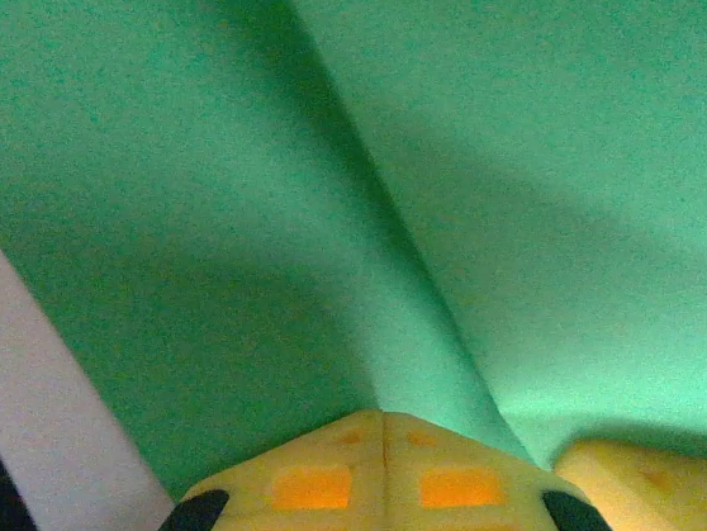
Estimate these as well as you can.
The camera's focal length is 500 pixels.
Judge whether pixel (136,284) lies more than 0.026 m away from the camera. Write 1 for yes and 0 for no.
1

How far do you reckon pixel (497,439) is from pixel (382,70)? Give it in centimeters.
Approximately 8.1 cm.

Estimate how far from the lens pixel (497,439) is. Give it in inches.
Approximately 4.3 in.

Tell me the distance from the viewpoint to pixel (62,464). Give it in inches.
Approximately 2.5 in.

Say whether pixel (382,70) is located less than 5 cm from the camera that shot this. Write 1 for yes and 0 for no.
0

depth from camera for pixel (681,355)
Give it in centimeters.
Approximately 7.5 cm.

